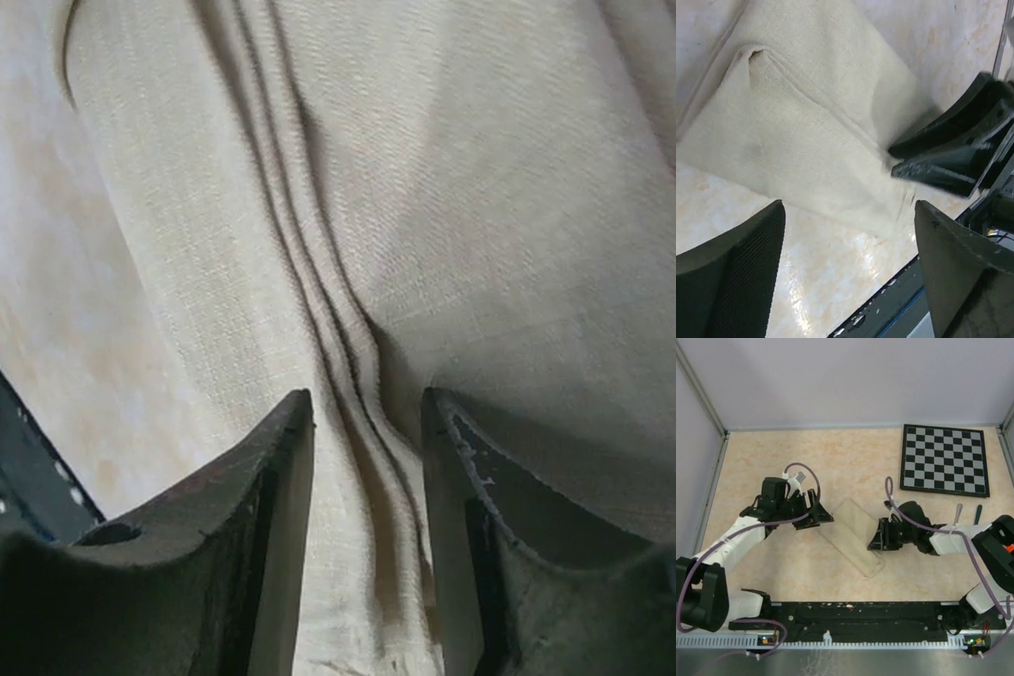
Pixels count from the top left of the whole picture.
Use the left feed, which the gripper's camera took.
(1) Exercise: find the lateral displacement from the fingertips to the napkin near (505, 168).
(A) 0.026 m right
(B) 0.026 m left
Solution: (A) 0.026 m right
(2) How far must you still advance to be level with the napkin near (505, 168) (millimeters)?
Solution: 19 mm.
